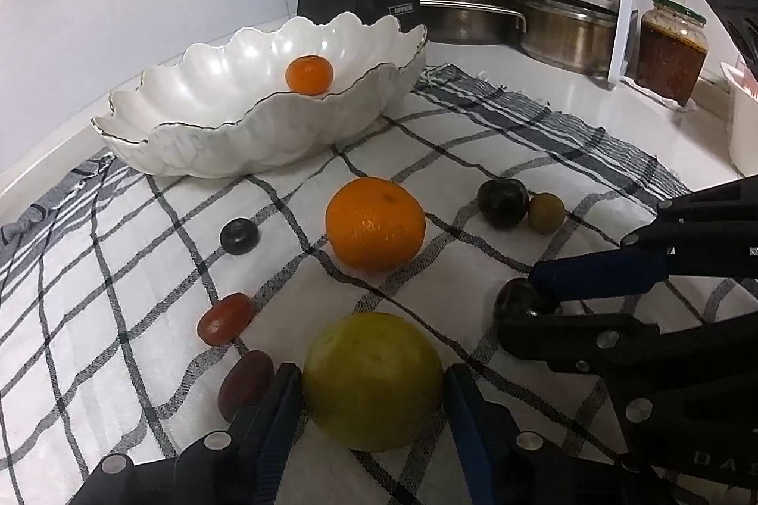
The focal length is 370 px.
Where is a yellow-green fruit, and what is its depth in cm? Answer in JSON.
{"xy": [373, 379], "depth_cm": 10.0}
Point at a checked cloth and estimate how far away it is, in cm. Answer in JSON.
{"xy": [78, 349], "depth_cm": 15.9}
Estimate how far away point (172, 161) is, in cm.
18.9
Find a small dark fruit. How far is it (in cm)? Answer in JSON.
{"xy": [238, 236], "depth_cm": 18.9}
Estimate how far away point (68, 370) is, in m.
0.150
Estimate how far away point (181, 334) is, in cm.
16.2
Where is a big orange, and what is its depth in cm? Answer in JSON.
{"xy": [375, 224], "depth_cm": 15.5}
